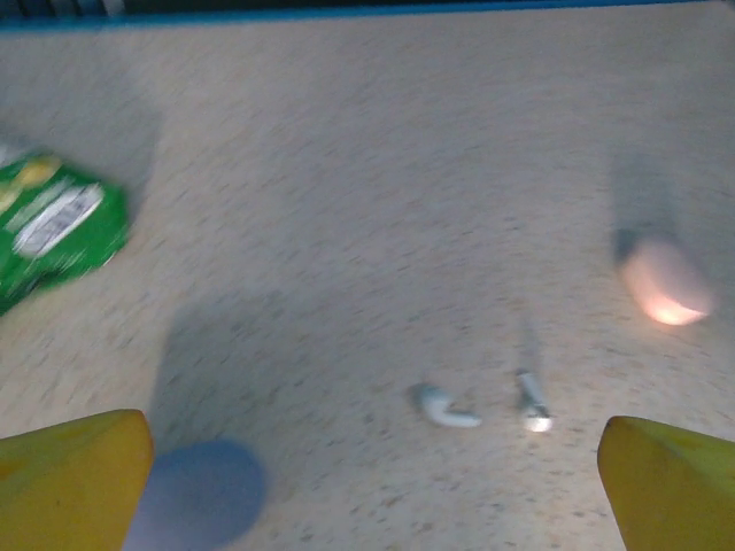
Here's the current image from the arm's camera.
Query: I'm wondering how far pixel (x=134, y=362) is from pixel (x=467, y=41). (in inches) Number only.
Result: 15.7
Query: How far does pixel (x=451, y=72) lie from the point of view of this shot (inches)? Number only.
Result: 15.5
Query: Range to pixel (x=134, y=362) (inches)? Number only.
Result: 8.6
